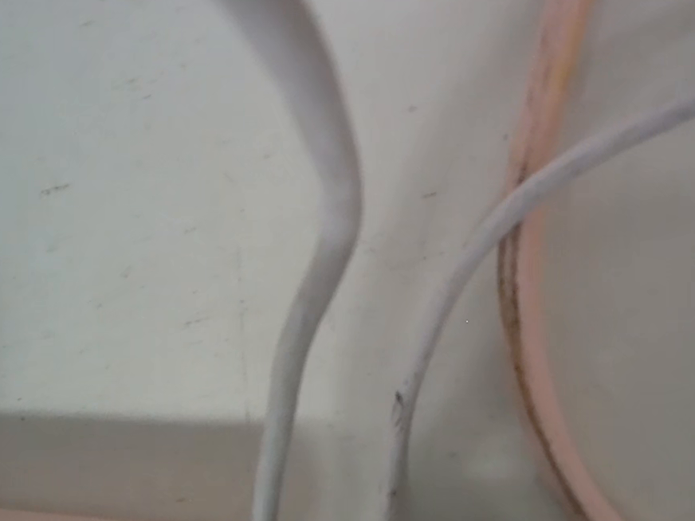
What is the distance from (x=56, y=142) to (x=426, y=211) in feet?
0.287

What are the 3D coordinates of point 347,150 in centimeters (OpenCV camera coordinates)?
(0.1, -1.9, 10.3)

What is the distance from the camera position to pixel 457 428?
9.9 centimetres

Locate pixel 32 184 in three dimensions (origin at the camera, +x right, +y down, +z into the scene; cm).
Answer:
(-7.0, -1.6, 13.8)

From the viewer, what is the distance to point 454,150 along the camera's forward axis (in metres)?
0.095

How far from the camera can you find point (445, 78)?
0.310 ft

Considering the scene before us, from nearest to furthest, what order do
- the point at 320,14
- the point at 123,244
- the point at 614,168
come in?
1. the point at 614,168
2. the point at 320,14
3. the point at 123,244

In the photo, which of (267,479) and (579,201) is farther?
(267,479)

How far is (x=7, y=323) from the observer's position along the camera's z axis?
14.4 centimetres

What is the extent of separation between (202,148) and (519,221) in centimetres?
6.7

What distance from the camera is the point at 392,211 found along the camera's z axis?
101 millimetres

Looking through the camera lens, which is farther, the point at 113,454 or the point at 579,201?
the point at 113,454

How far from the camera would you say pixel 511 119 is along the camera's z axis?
9.0cm

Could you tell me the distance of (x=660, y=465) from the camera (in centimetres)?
8.2

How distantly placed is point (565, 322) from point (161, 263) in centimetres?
8.5

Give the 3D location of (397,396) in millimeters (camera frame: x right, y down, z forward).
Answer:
(11, 24, 103)

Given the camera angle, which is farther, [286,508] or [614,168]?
[286,508]

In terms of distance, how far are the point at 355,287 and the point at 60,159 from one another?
0.075m

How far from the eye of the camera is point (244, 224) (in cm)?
11.4

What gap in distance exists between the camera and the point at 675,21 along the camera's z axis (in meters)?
0.078

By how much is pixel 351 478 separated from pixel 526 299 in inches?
1.99

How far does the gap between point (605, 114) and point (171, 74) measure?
0.087 meters

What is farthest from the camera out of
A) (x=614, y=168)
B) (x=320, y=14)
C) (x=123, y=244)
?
(x=123, y=244)
